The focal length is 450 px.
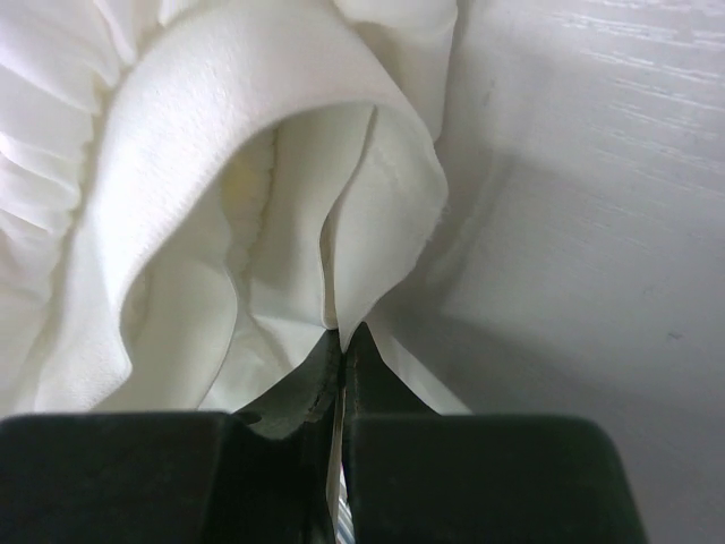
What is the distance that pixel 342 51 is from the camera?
0.266 feet

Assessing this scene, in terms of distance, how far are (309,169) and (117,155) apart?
1.80 inches

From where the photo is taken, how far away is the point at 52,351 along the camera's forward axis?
13.9cm

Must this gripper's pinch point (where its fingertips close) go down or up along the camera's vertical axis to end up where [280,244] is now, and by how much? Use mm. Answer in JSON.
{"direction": "up", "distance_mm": 28}

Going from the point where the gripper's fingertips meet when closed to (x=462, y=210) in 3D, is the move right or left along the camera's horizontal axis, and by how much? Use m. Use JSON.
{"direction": "right", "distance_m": 0.027}

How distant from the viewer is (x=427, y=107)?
0.290ft

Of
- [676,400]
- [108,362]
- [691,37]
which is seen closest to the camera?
[691,37]

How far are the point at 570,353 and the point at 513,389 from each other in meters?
0.024

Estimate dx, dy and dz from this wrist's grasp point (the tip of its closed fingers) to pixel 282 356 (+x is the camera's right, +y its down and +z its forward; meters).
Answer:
(-0.024, 0.009, 0.008)

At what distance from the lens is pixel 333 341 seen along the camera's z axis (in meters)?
0.123

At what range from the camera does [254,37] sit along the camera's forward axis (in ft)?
0.266

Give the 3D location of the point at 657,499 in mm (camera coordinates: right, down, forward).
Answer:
(56, 43, 85)

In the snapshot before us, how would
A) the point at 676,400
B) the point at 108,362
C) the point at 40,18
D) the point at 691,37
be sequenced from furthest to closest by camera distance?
the point at 108,362 → the point at 40,18 → the point at 676,400 → the point at 691,37

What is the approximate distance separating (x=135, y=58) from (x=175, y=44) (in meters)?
0.016

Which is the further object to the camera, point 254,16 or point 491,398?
point 491,398

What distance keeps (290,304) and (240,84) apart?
0.073 m

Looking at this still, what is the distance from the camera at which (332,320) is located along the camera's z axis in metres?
0.130

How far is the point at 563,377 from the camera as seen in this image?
9.3 cm

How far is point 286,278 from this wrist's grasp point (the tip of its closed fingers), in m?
0.030

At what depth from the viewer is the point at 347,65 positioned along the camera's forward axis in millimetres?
81

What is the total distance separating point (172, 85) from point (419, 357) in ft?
0.333

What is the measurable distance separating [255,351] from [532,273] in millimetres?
106

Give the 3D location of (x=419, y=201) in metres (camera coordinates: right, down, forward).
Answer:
(0.012, -0.017, 0.100)

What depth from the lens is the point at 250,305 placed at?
0.491 ft

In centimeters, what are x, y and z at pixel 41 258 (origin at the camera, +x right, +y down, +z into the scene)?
(-9.6, -0.5, 13.1)

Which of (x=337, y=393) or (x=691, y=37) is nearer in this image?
(x=691, y=37)

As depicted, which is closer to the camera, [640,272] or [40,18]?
[640,272]
